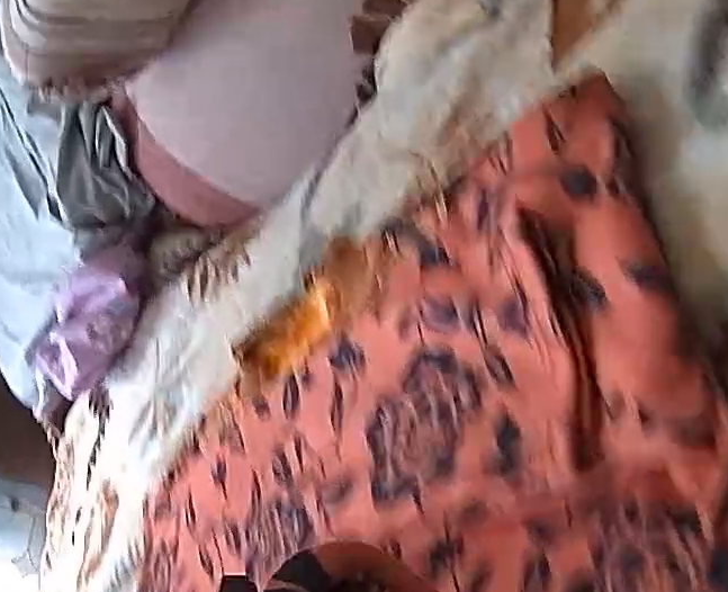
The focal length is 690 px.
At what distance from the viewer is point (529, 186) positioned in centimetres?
30.4

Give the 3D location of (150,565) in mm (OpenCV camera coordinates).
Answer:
(-175, 221, 521)

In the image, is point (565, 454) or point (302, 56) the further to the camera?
point (302, 56)

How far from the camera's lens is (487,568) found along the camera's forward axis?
0.26 metres

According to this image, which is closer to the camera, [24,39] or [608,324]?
[608,324]

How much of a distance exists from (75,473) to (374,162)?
2.177 feet

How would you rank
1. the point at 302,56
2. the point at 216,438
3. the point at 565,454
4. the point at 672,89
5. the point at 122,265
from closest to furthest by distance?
the point at 565,454
the point at 672,89
the point at 216,438
the point at 302,56
the point at 122,265

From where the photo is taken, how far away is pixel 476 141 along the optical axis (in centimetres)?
39.5

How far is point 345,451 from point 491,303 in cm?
11.7

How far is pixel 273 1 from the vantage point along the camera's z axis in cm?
52.9

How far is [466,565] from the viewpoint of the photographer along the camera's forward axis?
269 millimetres

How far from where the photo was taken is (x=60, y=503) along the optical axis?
0.90 m

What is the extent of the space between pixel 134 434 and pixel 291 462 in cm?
40.3

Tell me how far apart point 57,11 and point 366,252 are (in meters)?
0.31

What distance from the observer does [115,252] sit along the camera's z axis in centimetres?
74.9

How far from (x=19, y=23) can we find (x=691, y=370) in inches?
20.64

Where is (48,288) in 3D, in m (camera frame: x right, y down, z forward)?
(-0.403, -0.019, 0.828)

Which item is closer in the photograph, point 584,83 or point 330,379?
point 584,83

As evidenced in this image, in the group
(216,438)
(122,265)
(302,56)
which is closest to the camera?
(216,438)

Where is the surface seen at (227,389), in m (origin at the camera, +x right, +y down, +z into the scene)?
(-0.105, 0.072, 0.526)

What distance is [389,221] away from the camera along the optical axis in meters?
0.41

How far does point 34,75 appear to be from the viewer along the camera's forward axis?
0.52m

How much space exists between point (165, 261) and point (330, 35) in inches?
13.37
